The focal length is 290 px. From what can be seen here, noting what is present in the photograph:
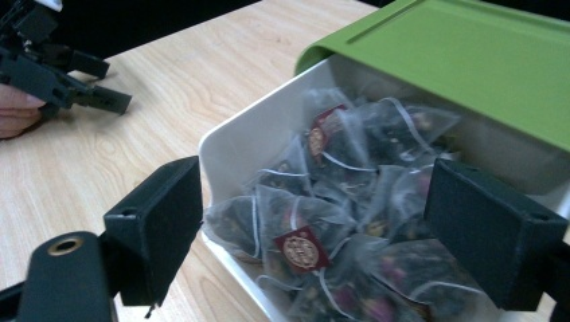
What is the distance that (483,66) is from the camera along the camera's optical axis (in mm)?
156

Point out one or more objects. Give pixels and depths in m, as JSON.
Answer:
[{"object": "white box", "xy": [235, 144], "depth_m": 0.160}, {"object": "green lid", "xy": [464, 61], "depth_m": 0.160}]

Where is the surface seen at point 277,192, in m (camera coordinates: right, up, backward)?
(-0.004, -0.018, -0.163)

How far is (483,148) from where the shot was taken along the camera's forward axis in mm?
158

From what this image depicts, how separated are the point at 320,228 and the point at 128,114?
0.294m

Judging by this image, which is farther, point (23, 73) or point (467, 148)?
point (23, 73)

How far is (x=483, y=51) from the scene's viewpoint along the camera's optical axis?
167 millimetres

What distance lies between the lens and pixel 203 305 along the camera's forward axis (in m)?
0.197

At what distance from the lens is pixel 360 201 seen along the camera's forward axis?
16.1 cm

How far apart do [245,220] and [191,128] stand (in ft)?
0.628

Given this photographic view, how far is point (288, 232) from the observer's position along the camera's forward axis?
127 millimetres

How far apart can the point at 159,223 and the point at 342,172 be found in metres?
0.113

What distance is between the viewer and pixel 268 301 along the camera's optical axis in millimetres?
146

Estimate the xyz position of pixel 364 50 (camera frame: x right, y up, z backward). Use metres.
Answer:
(0.046, 0.064, -0.168)

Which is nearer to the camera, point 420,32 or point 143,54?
point 420,32

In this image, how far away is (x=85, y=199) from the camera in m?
0.259

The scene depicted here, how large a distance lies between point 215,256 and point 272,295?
0.289 feet

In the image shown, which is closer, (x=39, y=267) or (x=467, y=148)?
(x=39, y=267)
